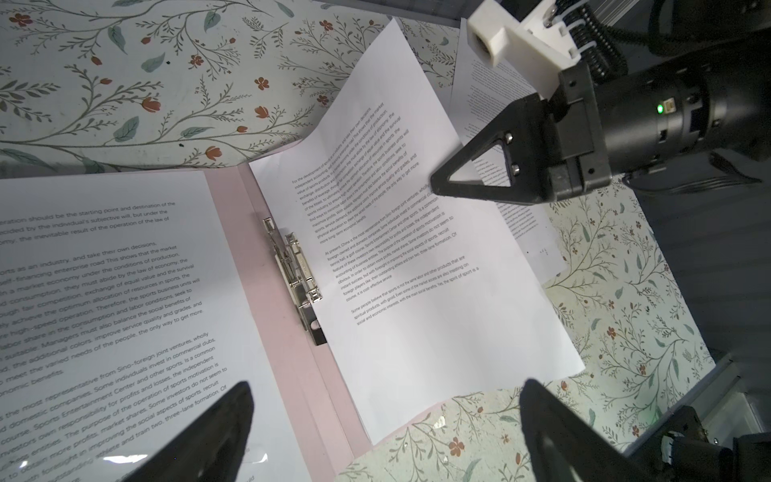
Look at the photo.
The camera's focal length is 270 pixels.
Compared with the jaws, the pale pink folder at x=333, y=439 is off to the left.
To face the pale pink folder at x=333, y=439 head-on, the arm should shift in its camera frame down.
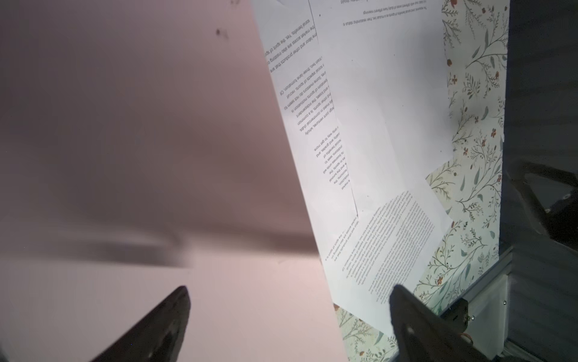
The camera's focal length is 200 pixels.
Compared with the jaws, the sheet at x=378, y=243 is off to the right.
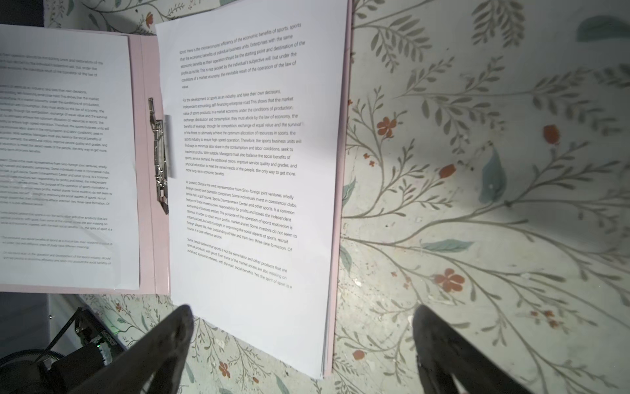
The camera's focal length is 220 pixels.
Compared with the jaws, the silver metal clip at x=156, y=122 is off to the left.
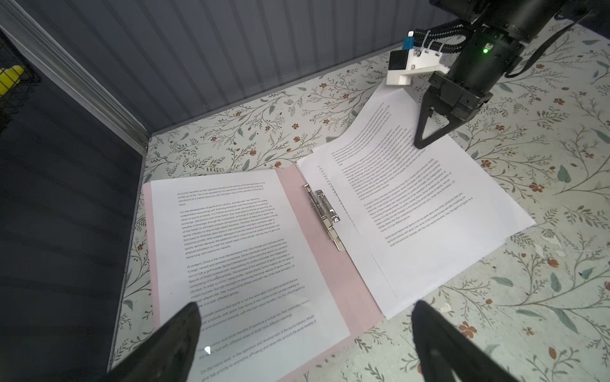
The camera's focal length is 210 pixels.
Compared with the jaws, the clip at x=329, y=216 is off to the right.
